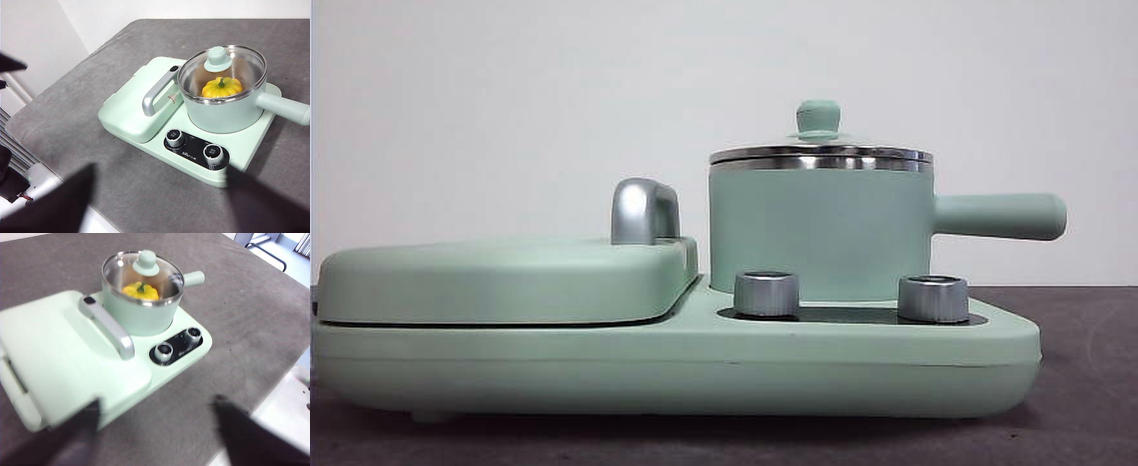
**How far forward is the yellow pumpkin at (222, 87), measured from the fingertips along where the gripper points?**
About 31.5 centimeters

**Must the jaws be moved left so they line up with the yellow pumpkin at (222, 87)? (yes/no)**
No

